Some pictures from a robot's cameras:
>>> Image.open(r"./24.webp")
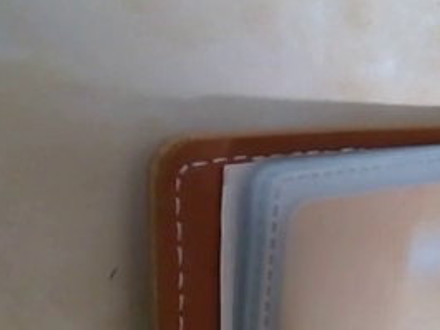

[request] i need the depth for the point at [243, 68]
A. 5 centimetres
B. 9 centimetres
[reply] B
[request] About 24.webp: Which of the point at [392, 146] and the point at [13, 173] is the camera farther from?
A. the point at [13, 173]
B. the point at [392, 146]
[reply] B
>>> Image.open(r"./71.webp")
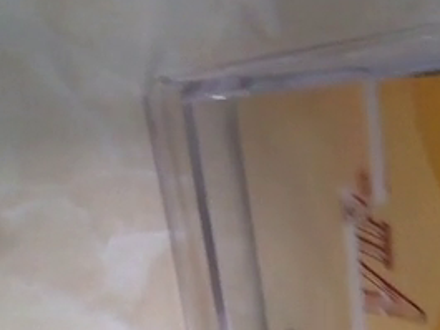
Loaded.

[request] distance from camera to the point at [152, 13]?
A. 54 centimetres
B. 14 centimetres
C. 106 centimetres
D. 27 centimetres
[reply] B
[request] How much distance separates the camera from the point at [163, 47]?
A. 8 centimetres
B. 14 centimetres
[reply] B
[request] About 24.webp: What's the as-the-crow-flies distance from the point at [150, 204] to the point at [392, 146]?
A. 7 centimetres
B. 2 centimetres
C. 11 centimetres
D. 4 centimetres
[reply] D
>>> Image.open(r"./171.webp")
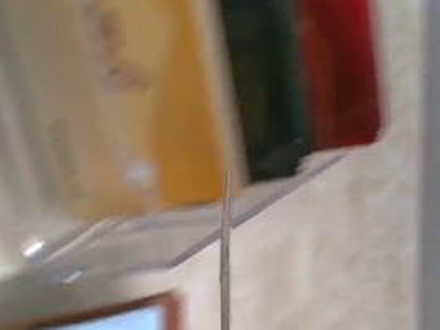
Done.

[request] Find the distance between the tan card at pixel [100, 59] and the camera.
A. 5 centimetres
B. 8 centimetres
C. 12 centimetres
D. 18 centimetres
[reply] D
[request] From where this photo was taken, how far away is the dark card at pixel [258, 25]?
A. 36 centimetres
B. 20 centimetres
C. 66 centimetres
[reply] B
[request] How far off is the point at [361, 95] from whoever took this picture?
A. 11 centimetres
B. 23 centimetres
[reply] B
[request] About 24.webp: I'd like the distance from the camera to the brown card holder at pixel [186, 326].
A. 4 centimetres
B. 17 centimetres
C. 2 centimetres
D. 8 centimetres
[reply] D
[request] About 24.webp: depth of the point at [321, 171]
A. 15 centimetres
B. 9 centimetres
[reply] B
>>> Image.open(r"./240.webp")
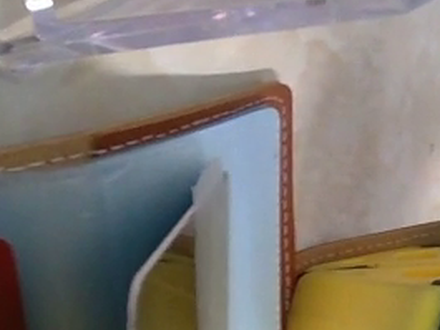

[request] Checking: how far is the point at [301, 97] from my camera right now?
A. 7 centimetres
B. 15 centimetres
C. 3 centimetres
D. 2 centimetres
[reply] B
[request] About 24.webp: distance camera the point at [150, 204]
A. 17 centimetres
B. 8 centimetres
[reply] B
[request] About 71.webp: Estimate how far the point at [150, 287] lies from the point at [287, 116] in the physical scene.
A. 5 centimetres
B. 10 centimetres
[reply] A
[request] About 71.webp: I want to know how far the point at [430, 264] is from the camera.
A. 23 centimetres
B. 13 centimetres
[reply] B
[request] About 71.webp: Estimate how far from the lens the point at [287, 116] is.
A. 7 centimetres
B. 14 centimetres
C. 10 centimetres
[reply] B
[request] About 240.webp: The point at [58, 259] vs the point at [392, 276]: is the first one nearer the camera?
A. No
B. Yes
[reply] B
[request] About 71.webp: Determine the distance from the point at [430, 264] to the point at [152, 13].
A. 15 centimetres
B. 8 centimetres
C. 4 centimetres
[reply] B
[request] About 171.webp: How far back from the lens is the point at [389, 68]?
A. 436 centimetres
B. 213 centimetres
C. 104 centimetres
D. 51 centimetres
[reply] D
